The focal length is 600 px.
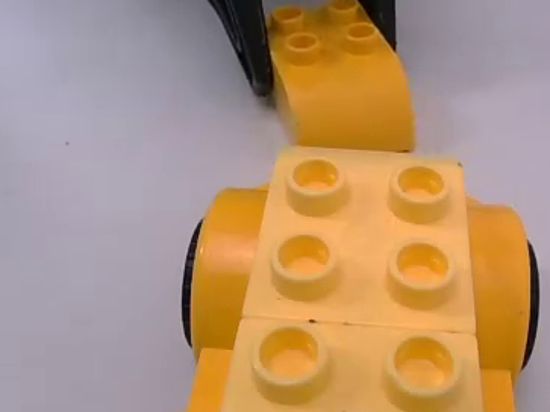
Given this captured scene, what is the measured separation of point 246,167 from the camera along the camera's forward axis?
15.8cm

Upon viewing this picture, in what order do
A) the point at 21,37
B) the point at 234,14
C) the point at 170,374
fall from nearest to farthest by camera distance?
1. the point at 170,374
2. the point at 234,14
3. the point at 21,37

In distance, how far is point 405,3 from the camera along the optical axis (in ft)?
0.700

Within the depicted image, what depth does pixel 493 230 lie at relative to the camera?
0.312ft

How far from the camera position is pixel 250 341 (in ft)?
0.247

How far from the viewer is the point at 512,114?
16.4 centimetres

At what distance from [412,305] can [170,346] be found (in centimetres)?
6.1

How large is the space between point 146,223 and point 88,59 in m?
0.080

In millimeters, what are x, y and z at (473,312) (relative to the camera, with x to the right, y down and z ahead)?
(27, 14, 77)

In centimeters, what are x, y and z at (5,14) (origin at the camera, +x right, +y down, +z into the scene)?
(-9.5, -6.7, 22.8)

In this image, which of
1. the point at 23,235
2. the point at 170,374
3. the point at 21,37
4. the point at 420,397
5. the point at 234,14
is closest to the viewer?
the point at 420,397

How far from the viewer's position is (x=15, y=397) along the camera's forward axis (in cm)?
11.7

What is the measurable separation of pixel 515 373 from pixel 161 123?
12.1 cm

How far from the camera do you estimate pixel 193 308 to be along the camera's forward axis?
0.094m

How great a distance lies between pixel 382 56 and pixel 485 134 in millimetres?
35

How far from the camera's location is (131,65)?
0.197m

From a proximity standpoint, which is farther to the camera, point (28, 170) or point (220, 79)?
point (220, 79)

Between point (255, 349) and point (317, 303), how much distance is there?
0.011 meters

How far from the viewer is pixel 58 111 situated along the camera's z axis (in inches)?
7.21

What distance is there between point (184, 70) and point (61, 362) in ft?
0.339

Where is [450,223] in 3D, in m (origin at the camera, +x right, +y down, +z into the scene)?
(0.026, 0.003, 0.088)

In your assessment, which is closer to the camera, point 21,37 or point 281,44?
point 281,44
